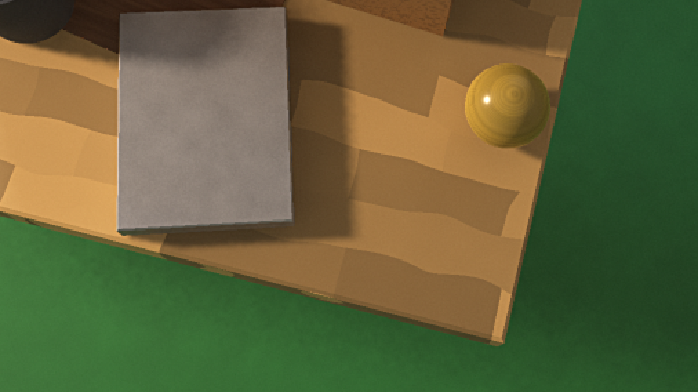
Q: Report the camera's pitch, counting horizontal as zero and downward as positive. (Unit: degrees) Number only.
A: 78
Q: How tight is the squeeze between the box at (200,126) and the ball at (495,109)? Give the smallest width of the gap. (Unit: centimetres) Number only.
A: 8.8
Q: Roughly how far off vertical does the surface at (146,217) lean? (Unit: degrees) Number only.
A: 90
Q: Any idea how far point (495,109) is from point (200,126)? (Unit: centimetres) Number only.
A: 14.6
